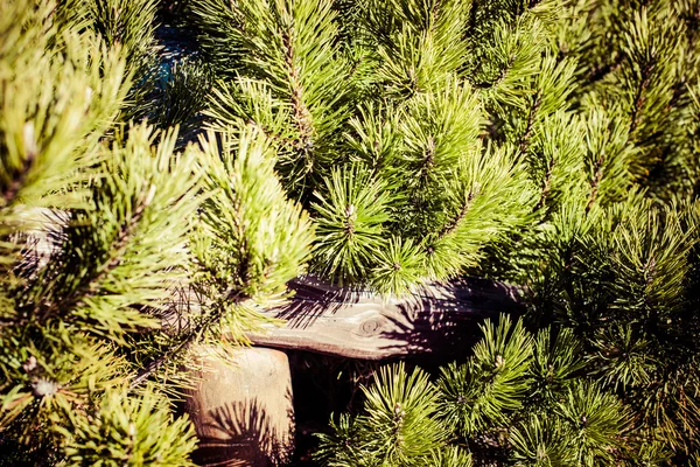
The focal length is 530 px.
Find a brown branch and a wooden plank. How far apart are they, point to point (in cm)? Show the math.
Brown branch: at (105, 266), depth ≈ 58.2 cm
Wooden plank: at (345, 311), depth ≈ 104.6 cm
Gap across the image ≈ 28.6 cm
Depth gap = 104.6 - 58.2 = 46.4 cm
Distance = sqrt(gap across the image^2 + depth gap^2) = sqrt(28.6^2 + 46.4^2) = 54.5 cm
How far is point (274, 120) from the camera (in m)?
0.812
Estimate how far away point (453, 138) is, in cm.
77.7
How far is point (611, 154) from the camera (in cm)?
99.4
